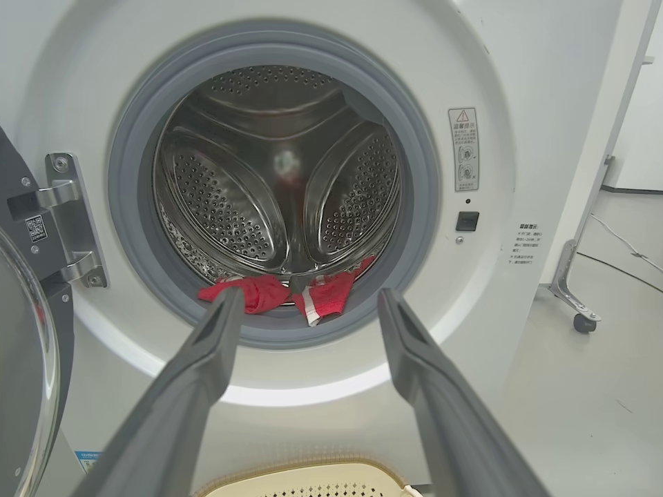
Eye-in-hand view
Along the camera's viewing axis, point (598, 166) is 91.6 centimeters out.
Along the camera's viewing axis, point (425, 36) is 27.2 centimeters out.
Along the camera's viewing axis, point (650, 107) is 239.2 centimeters out.
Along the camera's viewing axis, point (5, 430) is 20.6 centimeters out.
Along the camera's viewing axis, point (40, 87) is 25.8 centimeters out.
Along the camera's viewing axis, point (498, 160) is 29.9 centimeters out.
